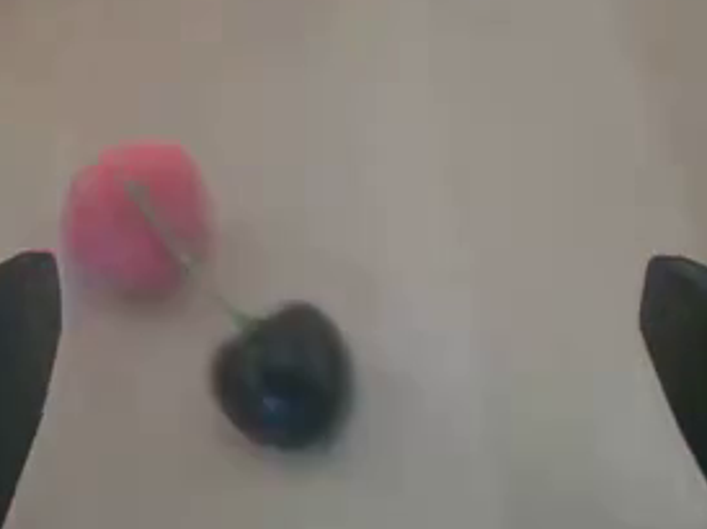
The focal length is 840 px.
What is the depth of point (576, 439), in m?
0.147
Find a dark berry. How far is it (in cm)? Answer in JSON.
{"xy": [282, 370], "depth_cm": 14.6}
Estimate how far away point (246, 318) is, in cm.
16.4
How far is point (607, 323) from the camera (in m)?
0.158
